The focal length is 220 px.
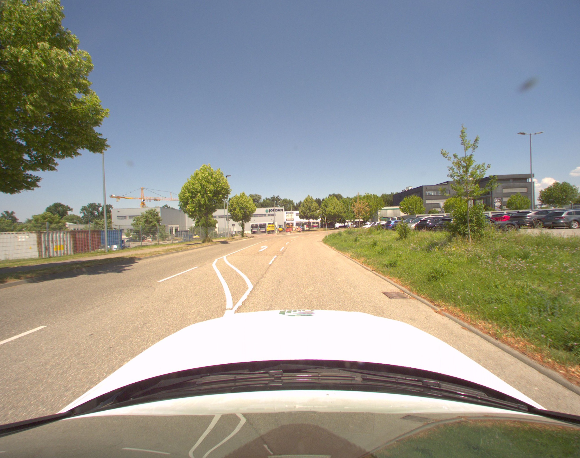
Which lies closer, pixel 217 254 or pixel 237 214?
pixel 217 254

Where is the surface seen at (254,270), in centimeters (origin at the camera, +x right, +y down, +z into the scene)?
(-145, 156, 806)

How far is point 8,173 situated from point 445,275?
13.3 m

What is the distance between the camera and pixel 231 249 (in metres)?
16.2

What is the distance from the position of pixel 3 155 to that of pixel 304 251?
12652 millimetres

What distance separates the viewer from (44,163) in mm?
7657

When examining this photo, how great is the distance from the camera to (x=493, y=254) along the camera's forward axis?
6.79 meters

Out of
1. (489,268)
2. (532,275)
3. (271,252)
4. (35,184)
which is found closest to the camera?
(532,275)

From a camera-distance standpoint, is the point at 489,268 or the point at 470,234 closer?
the point at 489,268

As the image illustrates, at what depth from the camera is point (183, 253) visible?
13825 millimetres

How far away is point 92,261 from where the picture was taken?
9.94 m

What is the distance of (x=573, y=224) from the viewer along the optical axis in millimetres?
16756

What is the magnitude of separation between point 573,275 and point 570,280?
144 millimetres

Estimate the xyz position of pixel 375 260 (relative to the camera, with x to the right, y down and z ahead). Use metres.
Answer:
(3.38, 1.36, 9.00)

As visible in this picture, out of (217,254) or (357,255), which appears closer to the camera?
(357,255)

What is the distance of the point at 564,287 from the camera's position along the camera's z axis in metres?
4.16

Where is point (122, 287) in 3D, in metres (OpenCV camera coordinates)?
(-4.65, 1.59, 5.88)

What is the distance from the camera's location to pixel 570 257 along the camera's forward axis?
5.57 metres

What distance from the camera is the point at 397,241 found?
1368cm

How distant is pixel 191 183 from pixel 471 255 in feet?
64.7

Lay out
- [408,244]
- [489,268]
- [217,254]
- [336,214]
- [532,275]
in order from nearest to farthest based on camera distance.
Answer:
[532,275] → [489,268] → [408,244] → [217,254] → [336,214]

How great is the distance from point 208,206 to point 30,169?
45.5 feet

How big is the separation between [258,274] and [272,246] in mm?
11162
